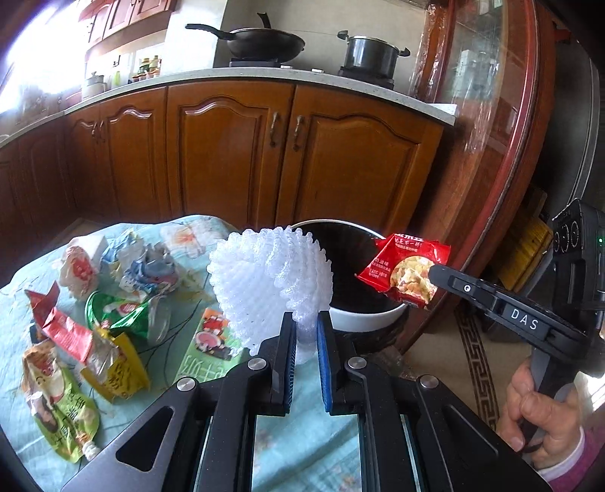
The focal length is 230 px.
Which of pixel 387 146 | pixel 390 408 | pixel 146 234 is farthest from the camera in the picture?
pixel 387 146

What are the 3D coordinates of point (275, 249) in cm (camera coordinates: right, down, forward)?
(-1.6, -0.4, 13.3)

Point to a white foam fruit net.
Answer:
(270, 282)

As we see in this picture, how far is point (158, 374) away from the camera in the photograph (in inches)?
7.64

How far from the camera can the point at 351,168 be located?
0.767 meters

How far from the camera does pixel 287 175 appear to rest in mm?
788

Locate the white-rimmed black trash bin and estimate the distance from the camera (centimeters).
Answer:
[363,322], 23.9 centimeters

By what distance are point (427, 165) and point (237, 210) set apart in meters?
0.749

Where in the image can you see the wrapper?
(407, 271)

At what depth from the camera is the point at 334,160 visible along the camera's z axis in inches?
29.93

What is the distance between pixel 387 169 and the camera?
2.455 feet

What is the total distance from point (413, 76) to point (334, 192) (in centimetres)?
98.4

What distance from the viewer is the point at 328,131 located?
702mm

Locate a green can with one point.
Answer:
(125, 314)

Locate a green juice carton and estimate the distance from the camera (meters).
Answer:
(206, 348), 0.232 meters

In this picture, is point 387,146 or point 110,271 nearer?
point 110,271

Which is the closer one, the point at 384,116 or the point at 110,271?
the point at 110,271

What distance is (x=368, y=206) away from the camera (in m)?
0.846

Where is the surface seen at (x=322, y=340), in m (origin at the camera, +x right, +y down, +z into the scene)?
(0.008, 0.035, 0.093)

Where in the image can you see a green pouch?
(61, 409)

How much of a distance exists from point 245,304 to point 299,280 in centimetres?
4.8

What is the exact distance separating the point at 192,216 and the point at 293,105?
19.97 inches

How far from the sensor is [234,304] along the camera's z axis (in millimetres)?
150
